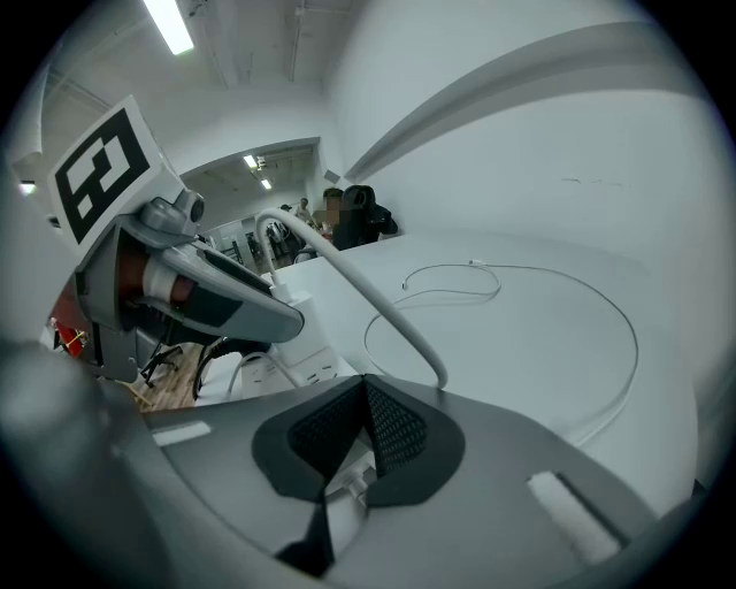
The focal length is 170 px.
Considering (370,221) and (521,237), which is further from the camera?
(370,221)

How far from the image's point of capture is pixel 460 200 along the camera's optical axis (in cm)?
92.4

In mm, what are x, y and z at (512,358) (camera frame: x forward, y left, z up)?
(133, -140, -66)

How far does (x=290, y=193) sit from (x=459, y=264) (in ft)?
18.216

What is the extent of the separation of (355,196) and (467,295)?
143.0 centimetres

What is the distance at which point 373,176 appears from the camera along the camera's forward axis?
5.919 feet

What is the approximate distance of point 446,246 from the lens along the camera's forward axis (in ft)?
1.819

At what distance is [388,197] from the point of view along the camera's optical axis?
167.8cm

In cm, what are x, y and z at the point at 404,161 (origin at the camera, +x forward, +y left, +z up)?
(124.4, -30.6, 109.7)

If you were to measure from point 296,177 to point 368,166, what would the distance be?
380.7 cm

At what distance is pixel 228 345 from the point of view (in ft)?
0.478

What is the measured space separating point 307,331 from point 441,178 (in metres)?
1.280

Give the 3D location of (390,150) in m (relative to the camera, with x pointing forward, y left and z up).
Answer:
(1.332, -0.207, 1.309)

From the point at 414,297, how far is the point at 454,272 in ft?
0.445

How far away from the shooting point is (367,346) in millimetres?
199

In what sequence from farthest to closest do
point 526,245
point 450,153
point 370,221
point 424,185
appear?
point 370,221, point 424,185, point 450,153, point 526,245

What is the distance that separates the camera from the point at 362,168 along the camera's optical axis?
1939 mm

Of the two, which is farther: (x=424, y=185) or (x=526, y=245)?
(x=424, y=185)

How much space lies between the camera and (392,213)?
67.26 inches

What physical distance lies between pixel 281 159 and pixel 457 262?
5743 millimetres

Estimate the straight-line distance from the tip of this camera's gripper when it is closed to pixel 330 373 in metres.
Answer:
0.050

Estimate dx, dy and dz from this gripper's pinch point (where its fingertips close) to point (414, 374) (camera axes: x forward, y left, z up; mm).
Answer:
(44, -51, -26)

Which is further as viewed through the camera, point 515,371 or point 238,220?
point 238,220

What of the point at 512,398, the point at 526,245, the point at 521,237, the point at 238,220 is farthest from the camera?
the point at 238,220

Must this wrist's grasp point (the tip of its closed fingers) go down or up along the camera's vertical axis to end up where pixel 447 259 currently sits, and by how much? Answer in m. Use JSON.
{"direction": "up", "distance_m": 0.138}

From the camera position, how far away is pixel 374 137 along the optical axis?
3.944 ft

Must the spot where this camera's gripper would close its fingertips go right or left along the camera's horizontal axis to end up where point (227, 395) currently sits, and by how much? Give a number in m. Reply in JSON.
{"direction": "left", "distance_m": 0.154}
